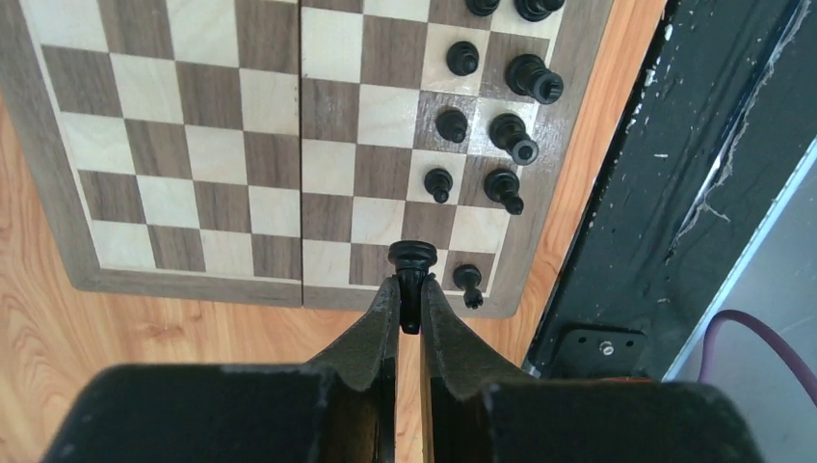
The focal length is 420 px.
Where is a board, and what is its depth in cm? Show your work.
Pixel: (239, 147)
Endpoints: (26, 155), (563, 159)
Span in the image = √((563 - 26)² + (159 - 155)²) = 537 px
True span ≈ 28.6 cm
Distance from the camera = focal length × true span / span in the image = 420 × 28.6 / 537 = 22.4 cm
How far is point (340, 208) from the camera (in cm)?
23.9
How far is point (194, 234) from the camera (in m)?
0.243
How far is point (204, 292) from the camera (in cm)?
26.4
